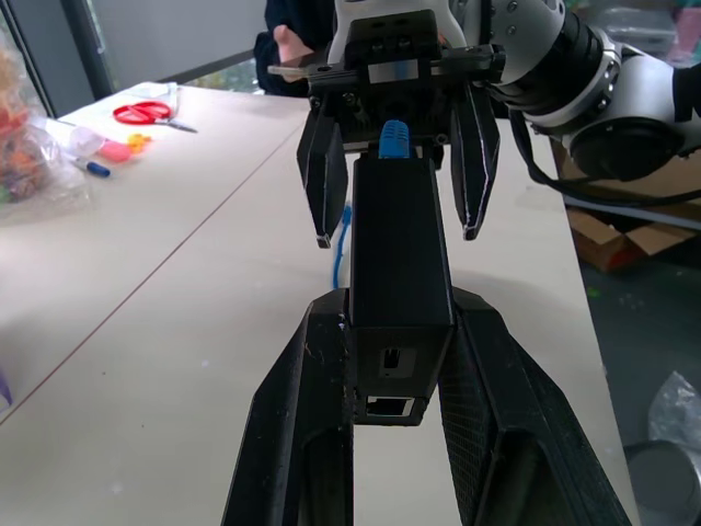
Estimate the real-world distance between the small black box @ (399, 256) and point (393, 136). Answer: 61 millimeters
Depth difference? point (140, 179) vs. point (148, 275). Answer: 137 millimeters
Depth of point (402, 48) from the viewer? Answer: 156 millimeters
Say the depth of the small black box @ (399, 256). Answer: 85 millimeters
